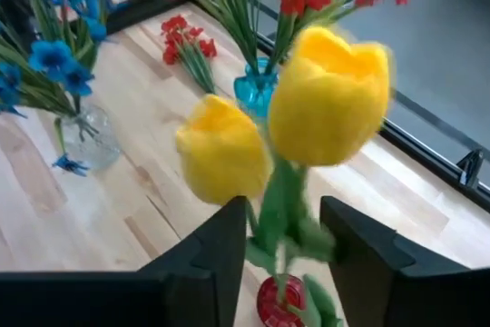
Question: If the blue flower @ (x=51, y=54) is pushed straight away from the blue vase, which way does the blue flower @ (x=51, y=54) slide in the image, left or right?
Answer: left

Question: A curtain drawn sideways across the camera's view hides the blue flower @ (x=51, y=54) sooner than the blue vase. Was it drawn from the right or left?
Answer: left

